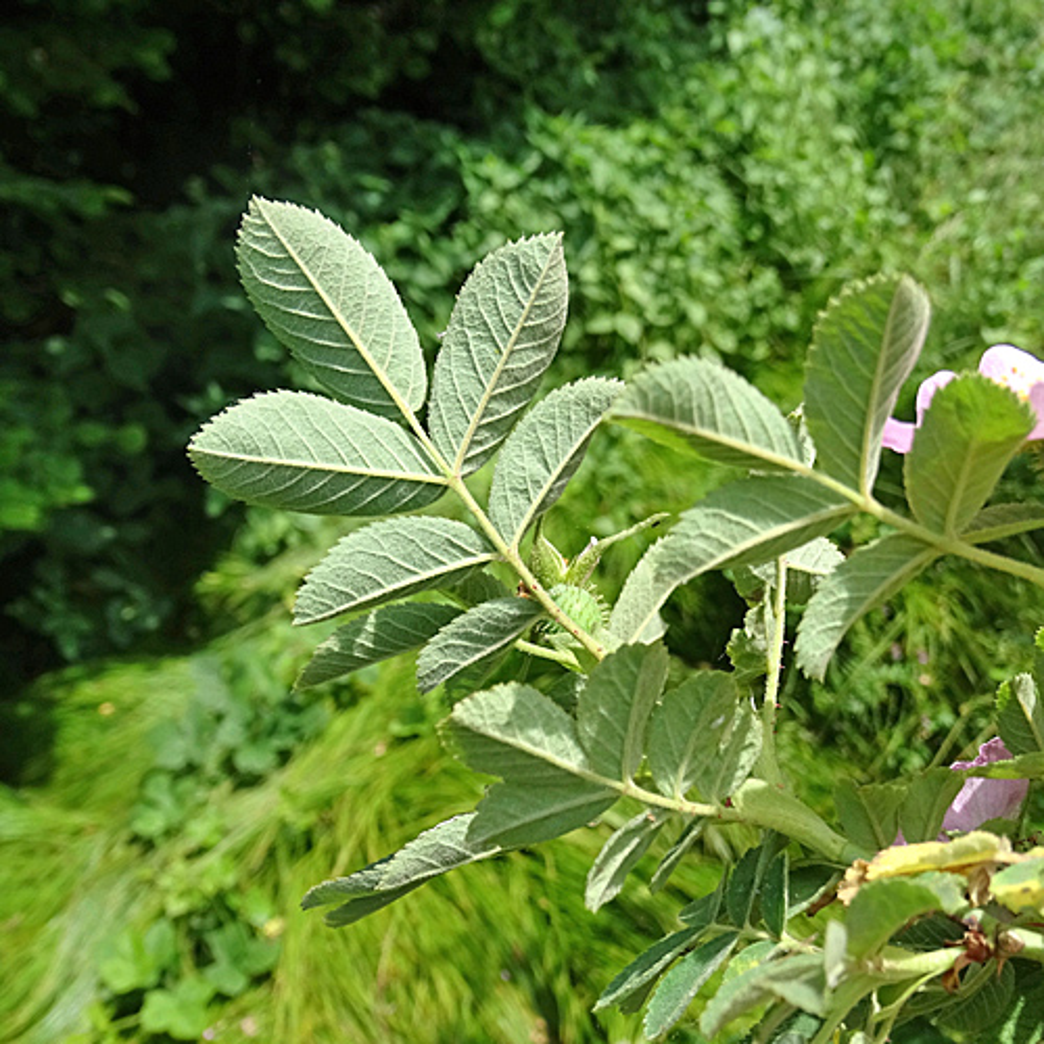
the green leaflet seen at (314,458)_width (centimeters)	1.4
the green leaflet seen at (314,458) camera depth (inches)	7.8
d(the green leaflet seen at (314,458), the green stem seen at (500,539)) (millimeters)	26
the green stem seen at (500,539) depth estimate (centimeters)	20.5
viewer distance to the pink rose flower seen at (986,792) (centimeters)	21.1
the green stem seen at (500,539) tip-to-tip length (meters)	0.043
